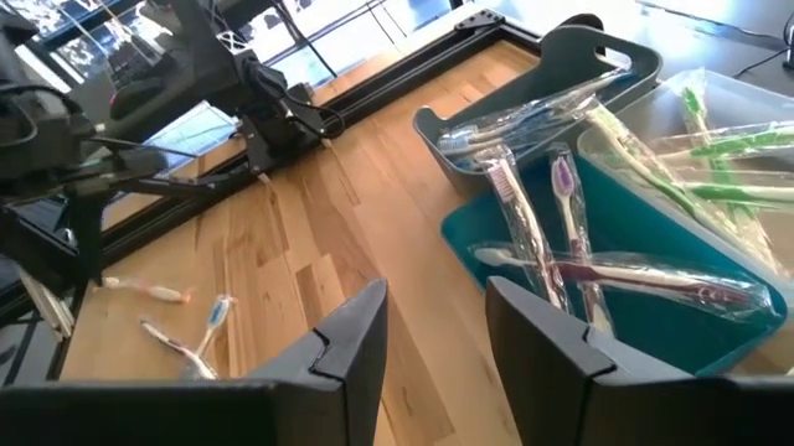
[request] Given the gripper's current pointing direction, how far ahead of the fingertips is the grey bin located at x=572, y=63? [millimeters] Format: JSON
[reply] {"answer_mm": 364}
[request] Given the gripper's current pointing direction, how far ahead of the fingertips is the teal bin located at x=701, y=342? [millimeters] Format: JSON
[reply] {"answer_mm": 105}
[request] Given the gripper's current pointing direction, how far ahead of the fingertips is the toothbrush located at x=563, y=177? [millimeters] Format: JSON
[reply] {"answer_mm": 199}
